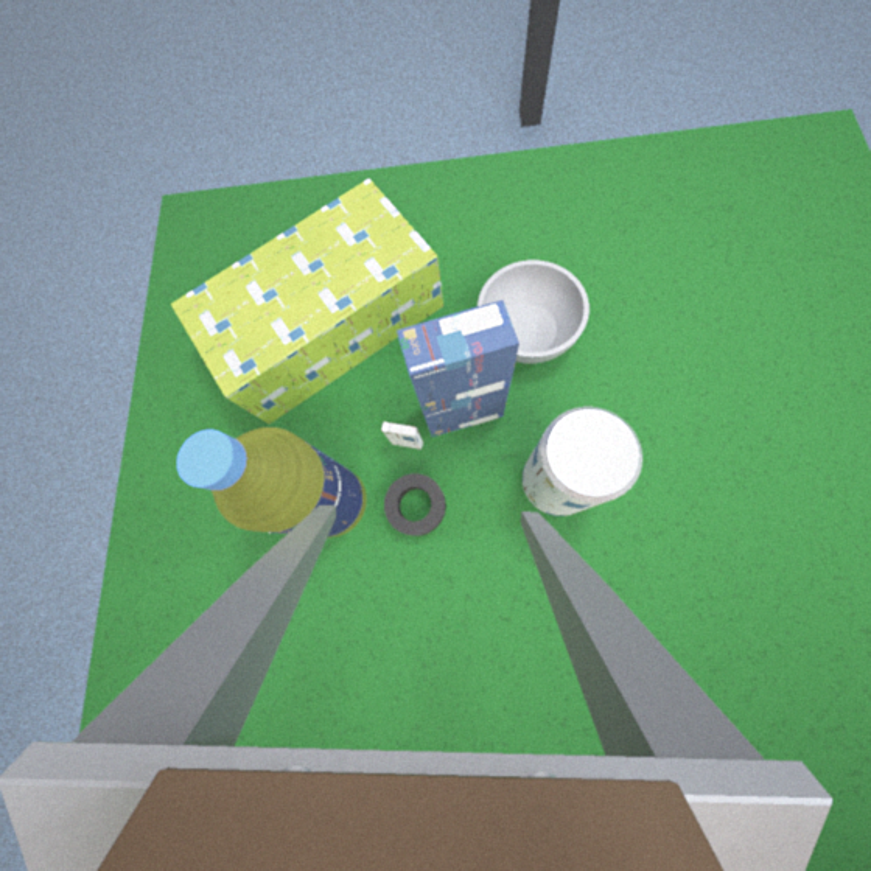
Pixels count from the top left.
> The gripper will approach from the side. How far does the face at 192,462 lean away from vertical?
~90 degrees
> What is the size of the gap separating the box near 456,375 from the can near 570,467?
~1.9 inches
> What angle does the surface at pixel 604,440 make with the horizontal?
~0 degrees
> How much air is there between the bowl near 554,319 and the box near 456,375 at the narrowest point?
~0.8 inches
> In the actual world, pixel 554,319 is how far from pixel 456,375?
~7.8 inches
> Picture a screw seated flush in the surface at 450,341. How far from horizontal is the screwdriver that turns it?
~90 degrees
